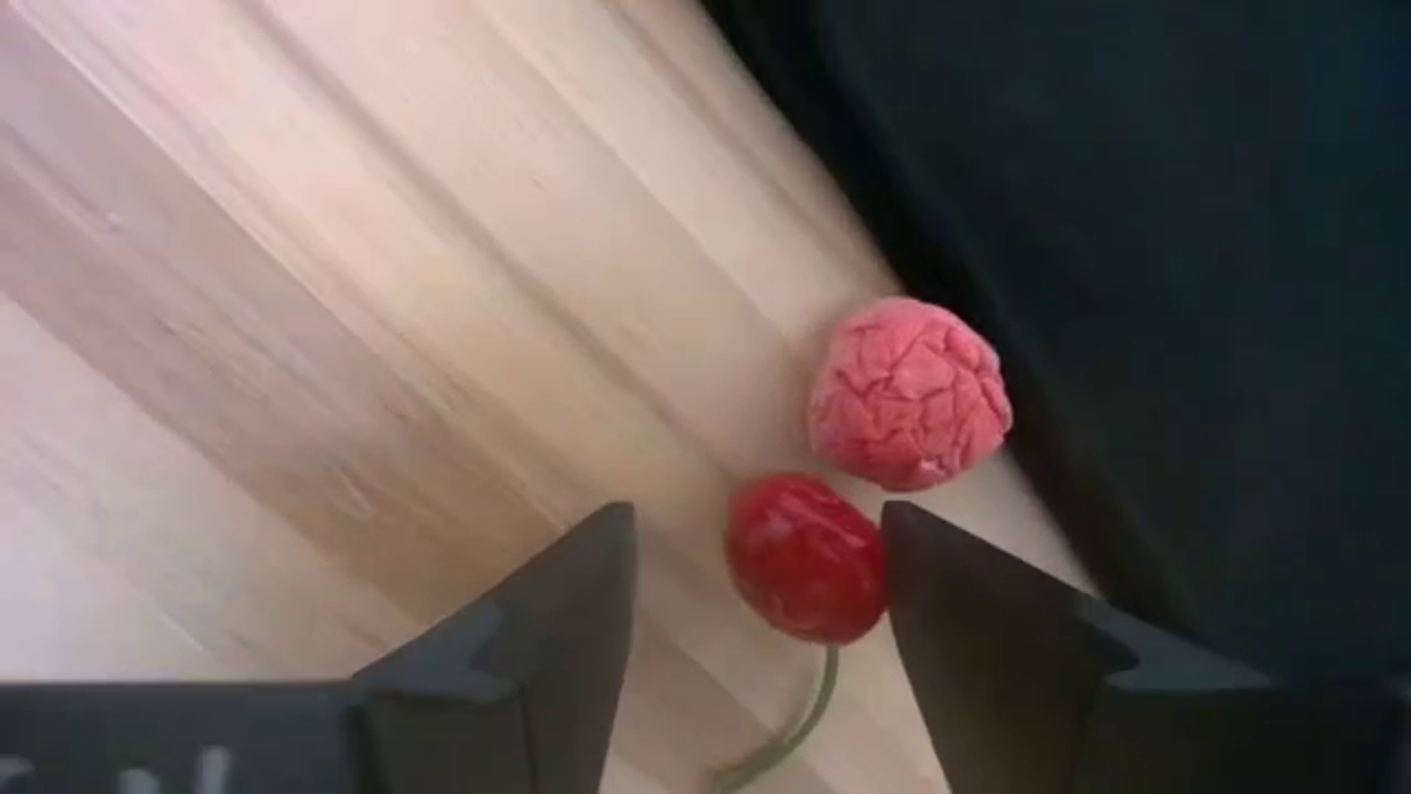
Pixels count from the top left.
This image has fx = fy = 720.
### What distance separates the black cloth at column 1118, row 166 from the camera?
Approx. 10.8 centimeters.

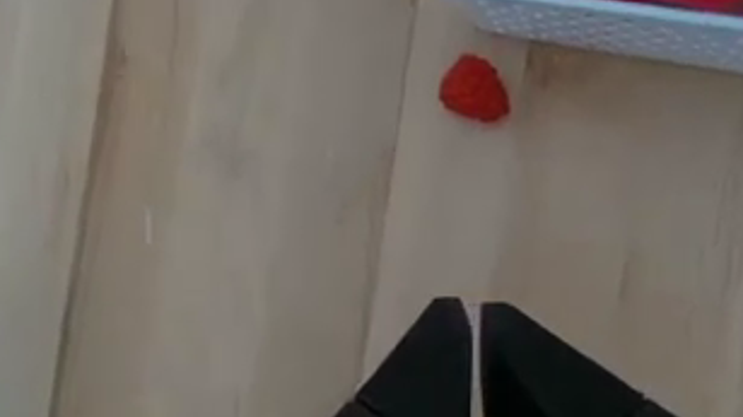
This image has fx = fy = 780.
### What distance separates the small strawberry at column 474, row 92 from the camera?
Approx. 29.7 centimeters.

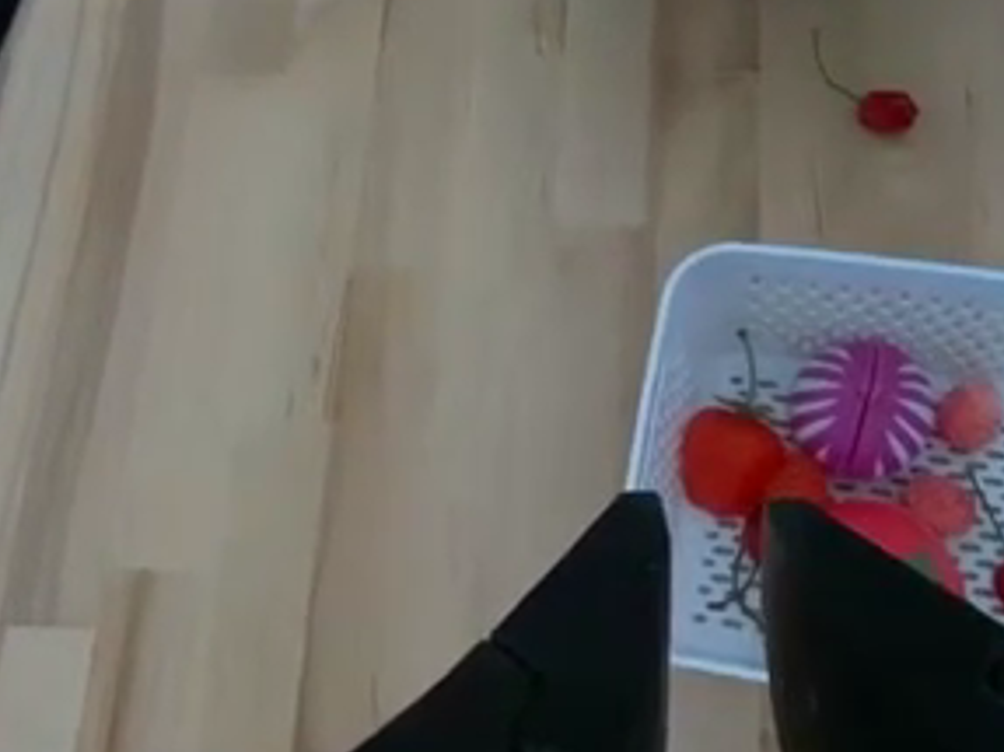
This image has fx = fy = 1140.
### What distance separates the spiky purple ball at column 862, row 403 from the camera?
Approx. 42.6 centimeters.

